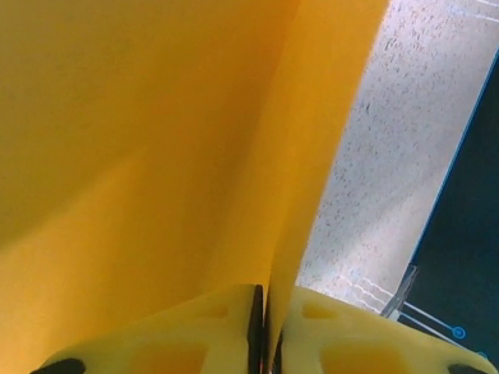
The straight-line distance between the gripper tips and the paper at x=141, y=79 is 2.1 inches.
